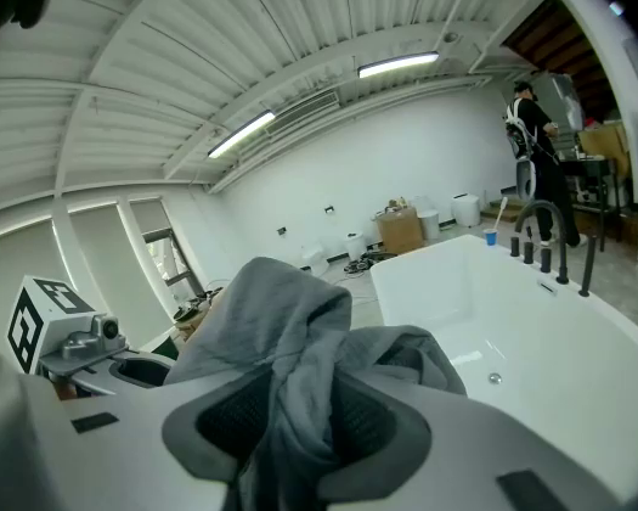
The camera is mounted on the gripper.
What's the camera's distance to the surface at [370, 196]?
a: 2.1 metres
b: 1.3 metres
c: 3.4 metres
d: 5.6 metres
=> c: 3.4 metres
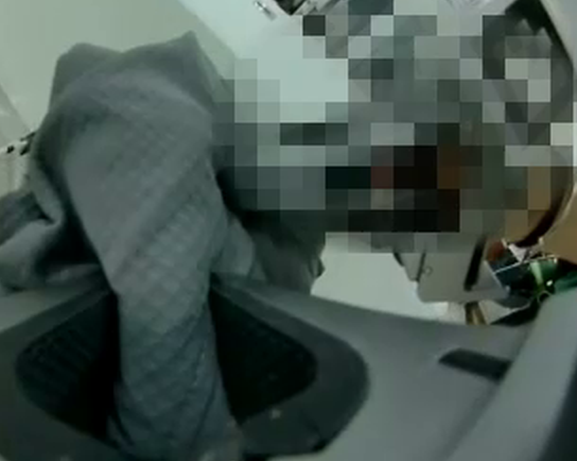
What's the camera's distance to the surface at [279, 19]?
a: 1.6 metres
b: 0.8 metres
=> b: 0.8 metres
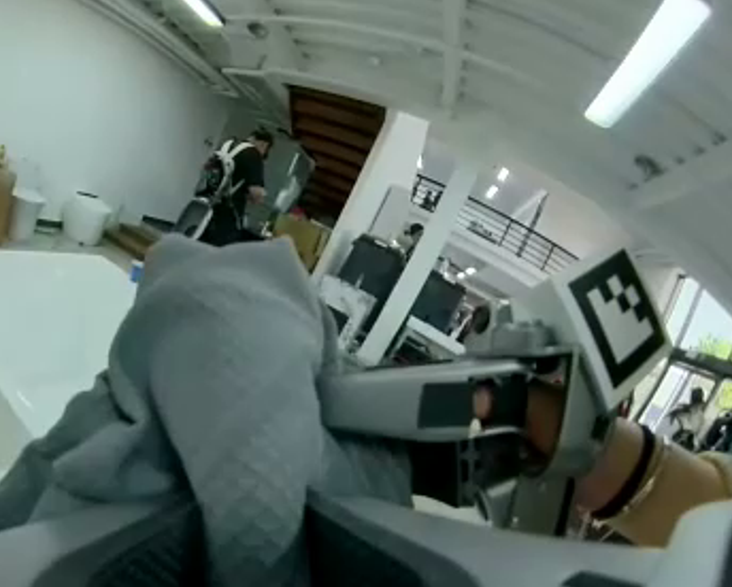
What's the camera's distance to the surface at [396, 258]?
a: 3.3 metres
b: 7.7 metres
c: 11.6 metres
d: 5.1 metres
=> a: 3.3 metres
